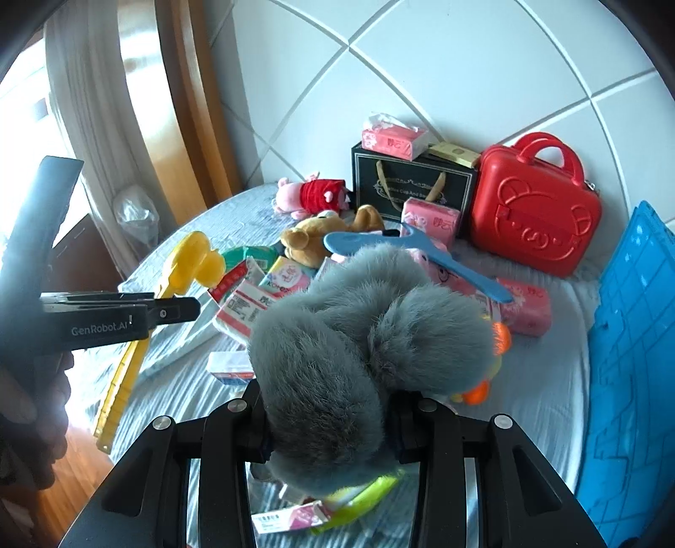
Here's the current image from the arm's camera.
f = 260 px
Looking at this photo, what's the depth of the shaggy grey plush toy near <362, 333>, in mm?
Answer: 89 mm, roughly.
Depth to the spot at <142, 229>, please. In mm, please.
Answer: Roughly 1106 mm from the viewpoint.
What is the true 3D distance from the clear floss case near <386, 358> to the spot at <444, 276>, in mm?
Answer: I don't see a clear floss case.
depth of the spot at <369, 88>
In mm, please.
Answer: It's roughly 498 mm from the lens.
